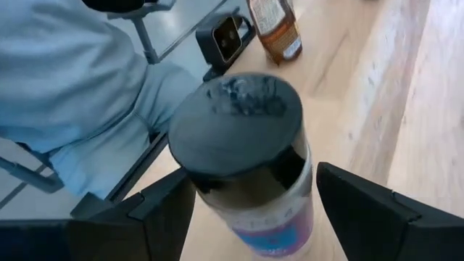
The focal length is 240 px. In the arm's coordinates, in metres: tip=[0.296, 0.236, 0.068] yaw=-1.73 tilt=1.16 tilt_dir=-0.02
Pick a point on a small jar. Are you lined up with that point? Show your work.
Small jar: pixel (246, 167)
Spot straight below the gripper: (279, 227)
Offset right in the image ≈ 0.005 m, ignoring height (the point only appears left of the landing spot because of the viewpoint)
Offset up in the image ≈ -0.027 m, ignoring height (the point only appears above the landing spot because of the viewpoint)
Image right, in the arm's axes = (cos(yaw), sin(yaw)) = (cos(-1.73), sin(-1.73)) = (-0.159, -0.987)
Image up, in the arm's axes = (-sin(yaw), cos(yaw)) = (0.987, -0.159)
Move = offset right × image right + offset up × image up = 0.005 × (-0.159, -0.987) + (-0.027) × (0.987, -0.159) = (-0.027, -0.001) m
New position = tip + move = (0.296, 0.236) + (-0.027, -0.001) = (0.269, 0.235) m
Distance to move = √((-0.027)² + (-0.001)²) = 0.027 m
Lined up (within 0.02 m)? 0.027 ≥ 0.02, so no
